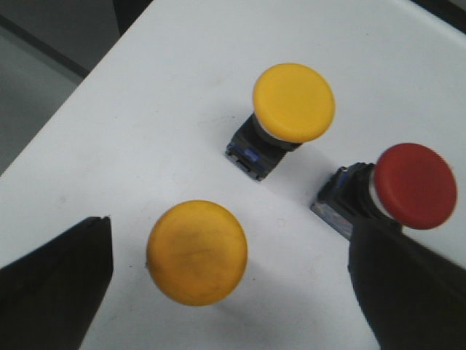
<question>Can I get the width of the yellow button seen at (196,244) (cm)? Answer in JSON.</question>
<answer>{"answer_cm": 3.8}</answer>
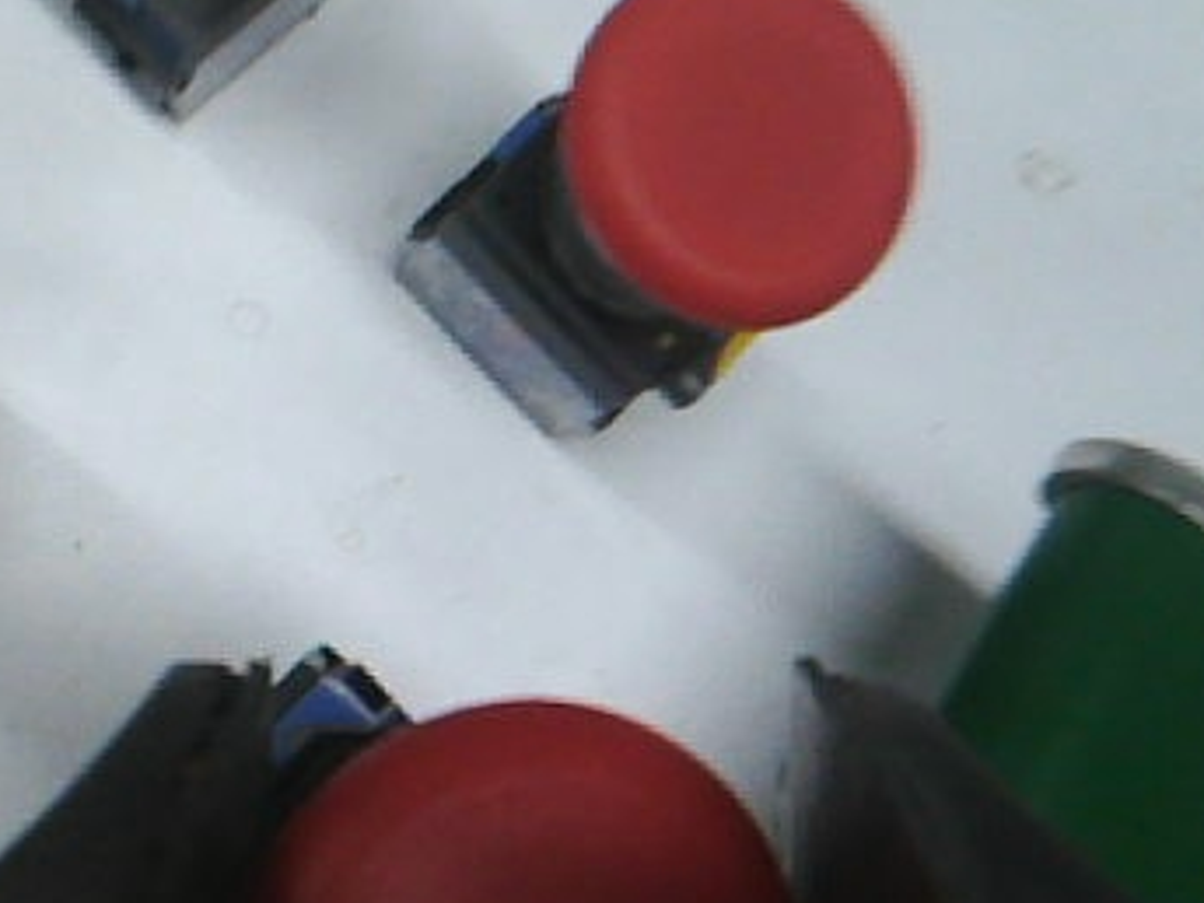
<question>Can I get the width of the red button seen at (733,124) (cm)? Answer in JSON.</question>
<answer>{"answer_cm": 3.7}</answer>
